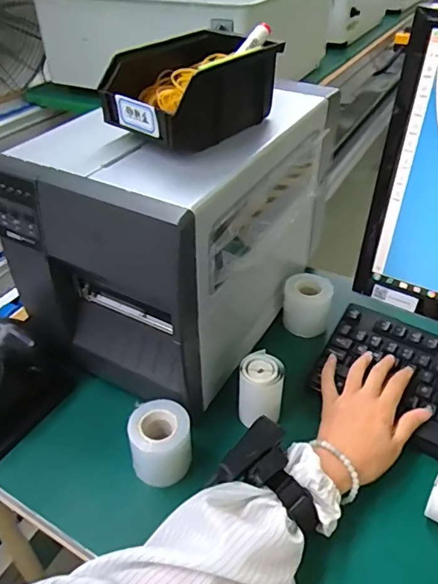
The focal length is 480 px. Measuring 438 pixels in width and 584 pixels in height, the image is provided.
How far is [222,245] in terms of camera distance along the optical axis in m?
0.435

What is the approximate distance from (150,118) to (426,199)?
0.970 feet

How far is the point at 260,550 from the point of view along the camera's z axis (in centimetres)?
37.7

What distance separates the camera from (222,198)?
422 millimetres

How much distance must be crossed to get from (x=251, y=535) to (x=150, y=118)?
1.181ft

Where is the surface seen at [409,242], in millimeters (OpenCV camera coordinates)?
(211, -56, 534)

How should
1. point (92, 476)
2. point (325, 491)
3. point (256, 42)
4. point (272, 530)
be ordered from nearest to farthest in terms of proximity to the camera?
point (272, 530) < point (325, 491) < point (256, 42) < point (92, 476)

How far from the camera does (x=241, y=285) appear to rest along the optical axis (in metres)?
0.534

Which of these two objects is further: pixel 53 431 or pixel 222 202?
pixel 53 431

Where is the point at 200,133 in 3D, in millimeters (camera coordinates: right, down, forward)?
(-18, -151, 451)

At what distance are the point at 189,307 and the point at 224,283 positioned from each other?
6.0 centimetres

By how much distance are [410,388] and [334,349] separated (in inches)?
3.69

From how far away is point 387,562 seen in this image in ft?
1.424

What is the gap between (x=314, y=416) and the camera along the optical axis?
0.540 metres

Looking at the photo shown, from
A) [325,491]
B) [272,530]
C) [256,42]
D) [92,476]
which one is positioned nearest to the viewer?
[272,530]

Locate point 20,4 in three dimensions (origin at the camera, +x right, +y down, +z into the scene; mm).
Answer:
(-624, -905, 1468)

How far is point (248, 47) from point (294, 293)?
0.307m

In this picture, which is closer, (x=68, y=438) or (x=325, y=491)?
(x=325, y=491)

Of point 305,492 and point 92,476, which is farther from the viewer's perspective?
point 92,476

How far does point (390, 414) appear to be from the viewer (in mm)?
497

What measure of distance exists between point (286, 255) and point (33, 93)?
1.026 m

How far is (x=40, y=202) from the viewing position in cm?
43.9

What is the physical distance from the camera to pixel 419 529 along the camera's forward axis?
1.492ft
